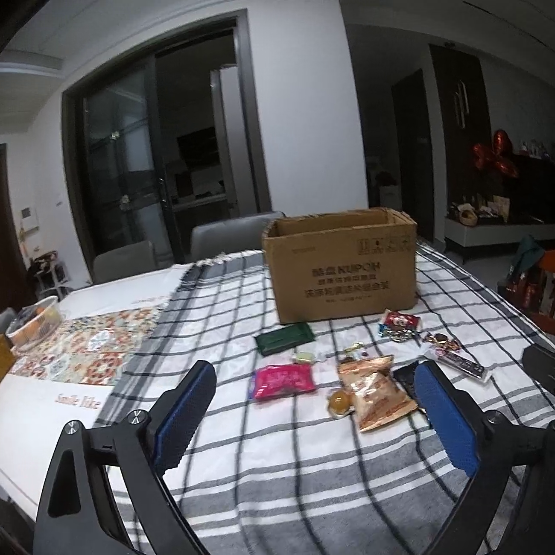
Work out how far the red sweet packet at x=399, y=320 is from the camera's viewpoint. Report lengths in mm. 386 millimeters
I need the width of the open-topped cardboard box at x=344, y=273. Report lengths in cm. 22.7 centimeters
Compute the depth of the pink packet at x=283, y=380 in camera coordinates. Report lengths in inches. 11.7 inches
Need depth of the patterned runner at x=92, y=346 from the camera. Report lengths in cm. 43.1 centimeters
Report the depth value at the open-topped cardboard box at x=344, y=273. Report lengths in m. 0.398 meters
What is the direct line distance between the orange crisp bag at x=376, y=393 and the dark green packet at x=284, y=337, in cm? 17.9 centimeters
